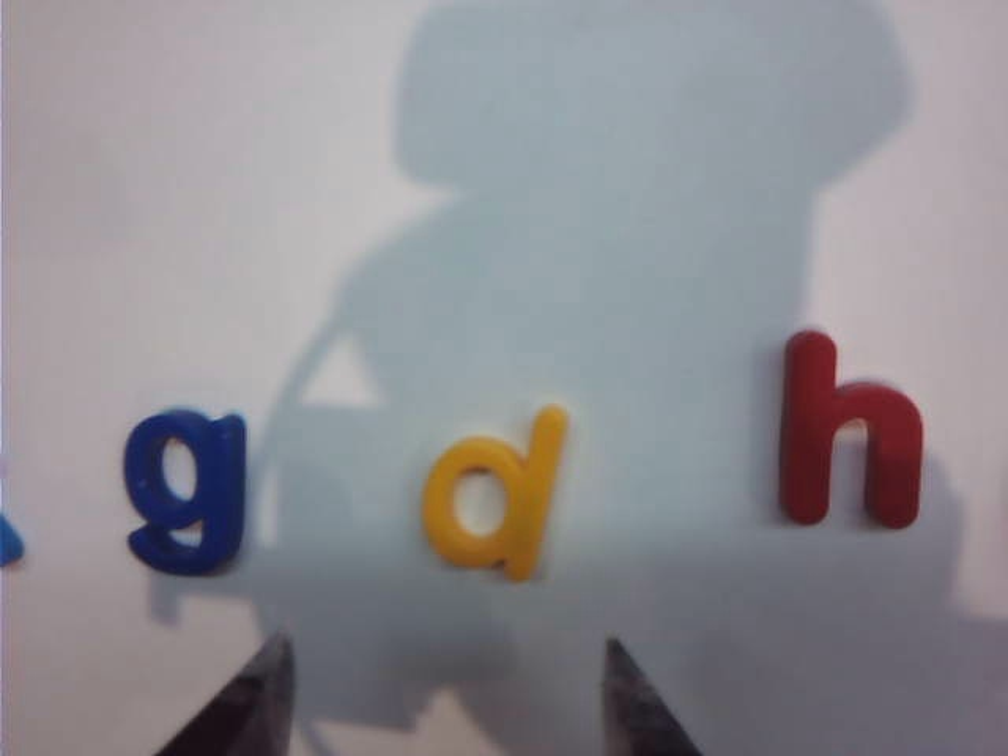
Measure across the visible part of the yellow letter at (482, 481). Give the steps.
True size ≈ 2.2 cm
Edges: (431, 470), (550, 496)
Size in pixels = √((550 - 431)² + (496 - 470)²) = 122 px
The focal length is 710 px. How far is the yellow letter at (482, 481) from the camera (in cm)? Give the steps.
Depth = focal length · true size / size in pixels = 710 · 2.2 / 122 = 12.8 cm
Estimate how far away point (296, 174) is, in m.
0.133
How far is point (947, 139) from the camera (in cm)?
11.4
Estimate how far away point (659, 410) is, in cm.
12.7
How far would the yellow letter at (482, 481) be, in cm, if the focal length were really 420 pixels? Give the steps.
Depth = focal length · true size / size in pixels = 420 · 2.2 / 122 = 7.6 cm
